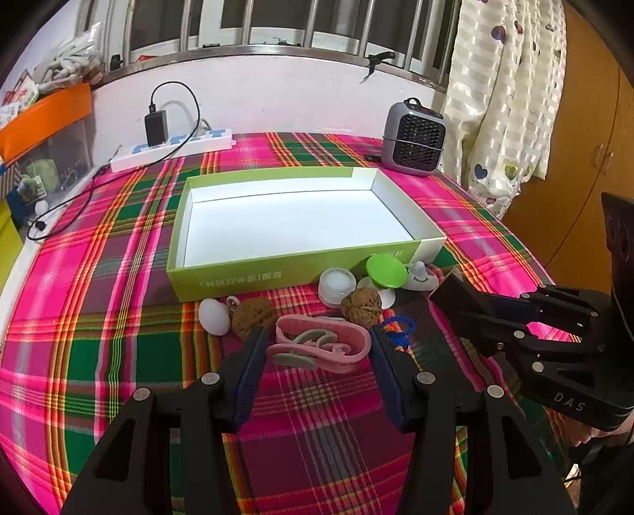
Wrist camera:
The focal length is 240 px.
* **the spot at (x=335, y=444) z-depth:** 0.114 m.
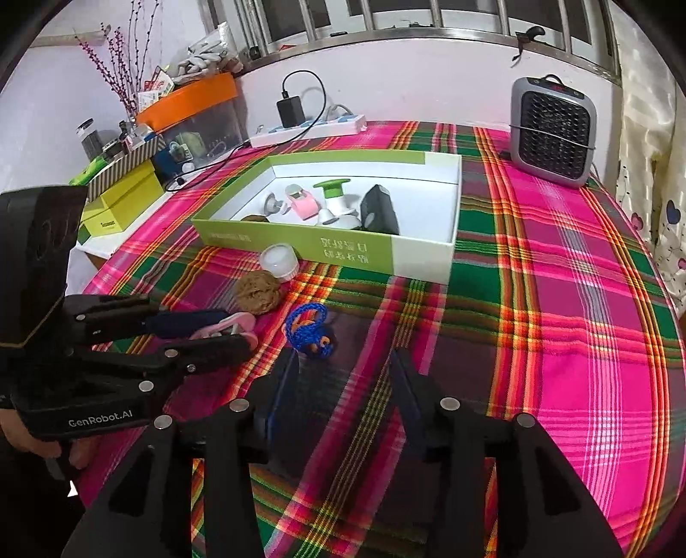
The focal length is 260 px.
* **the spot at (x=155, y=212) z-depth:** 0.398 m.
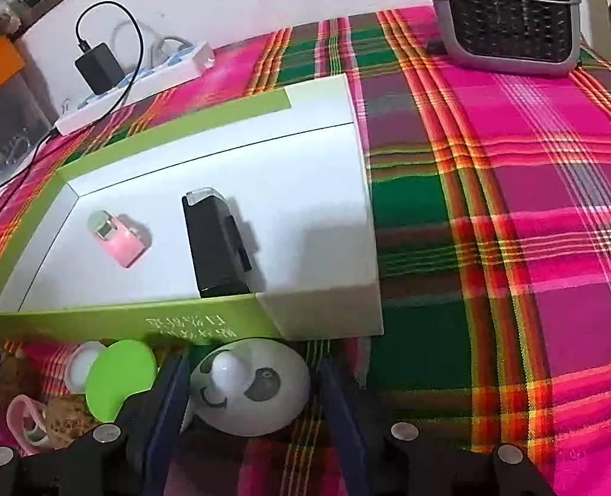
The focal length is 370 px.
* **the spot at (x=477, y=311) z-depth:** 0.127 m.
